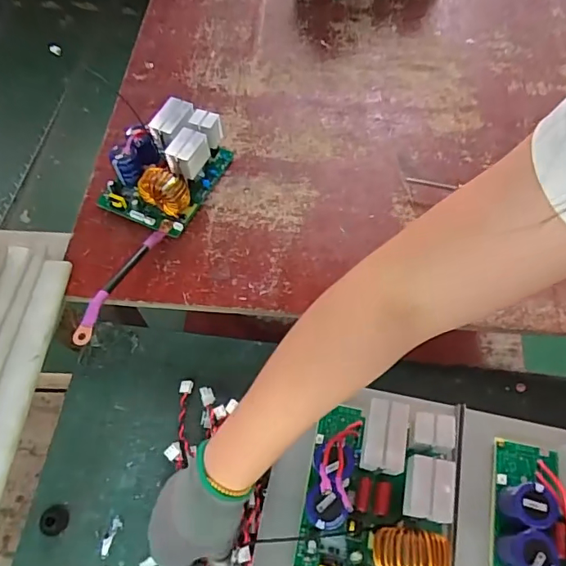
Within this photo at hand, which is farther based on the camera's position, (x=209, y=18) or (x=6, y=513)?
(x=6, y=513)

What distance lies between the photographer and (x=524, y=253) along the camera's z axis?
0.295 metres

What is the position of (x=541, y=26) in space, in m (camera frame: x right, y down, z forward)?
(0.413, -0.409, 0.771)

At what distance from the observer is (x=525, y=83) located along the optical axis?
0.717 m

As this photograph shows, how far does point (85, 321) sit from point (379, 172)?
15.83 inches

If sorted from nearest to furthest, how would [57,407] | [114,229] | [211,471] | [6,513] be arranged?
[211,471], [114,229], [6,513], [57,407]

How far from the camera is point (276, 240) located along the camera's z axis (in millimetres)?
593

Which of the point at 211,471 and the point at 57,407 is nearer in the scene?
the point at 211,471

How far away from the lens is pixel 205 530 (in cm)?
40.8

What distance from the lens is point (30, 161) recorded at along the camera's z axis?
1610 mm

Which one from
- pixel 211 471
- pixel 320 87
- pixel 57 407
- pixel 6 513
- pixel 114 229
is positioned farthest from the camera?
pixel 57 407

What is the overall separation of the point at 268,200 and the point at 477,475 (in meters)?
0.387

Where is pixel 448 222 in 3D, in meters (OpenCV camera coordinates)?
(0.110, -0.041, 0.322)

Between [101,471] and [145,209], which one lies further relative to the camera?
[145,209]

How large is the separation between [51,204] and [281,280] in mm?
1325

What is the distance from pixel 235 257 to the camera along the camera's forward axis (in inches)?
22.89

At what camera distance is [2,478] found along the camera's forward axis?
0.465 m

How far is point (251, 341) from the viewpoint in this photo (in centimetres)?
59.3

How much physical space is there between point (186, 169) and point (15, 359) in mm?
279

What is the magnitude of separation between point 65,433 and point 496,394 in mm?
506

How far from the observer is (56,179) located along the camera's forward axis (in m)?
1.633

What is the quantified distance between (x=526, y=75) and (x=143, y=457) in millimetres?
748

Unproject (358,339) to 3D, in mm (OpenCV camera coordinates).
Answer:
(55, 41, 349)
